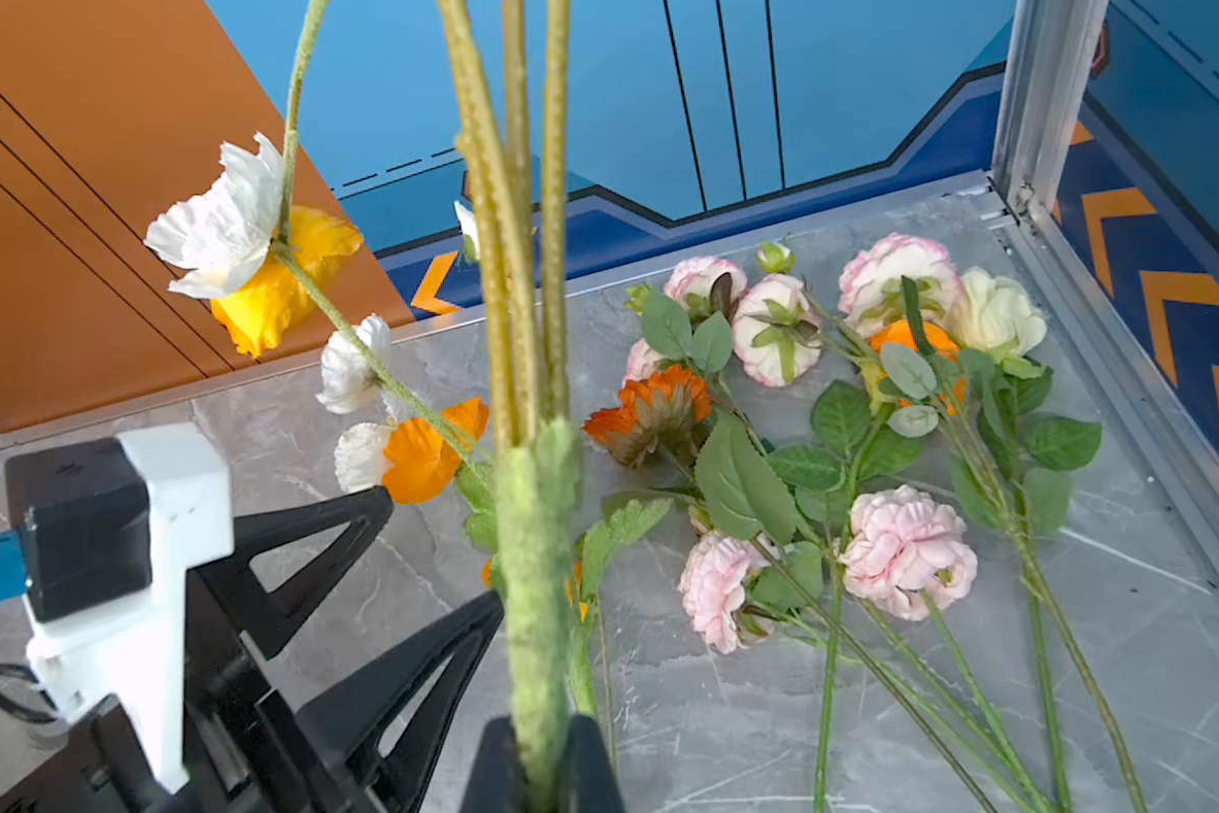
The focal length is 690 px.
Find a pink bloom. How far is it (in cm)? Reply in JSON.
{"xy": [906, 557], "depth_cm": 39.8}
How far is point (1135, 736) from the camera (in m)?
0.357
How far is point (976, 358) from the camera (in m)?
0.449
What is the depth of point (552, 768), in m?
0.083
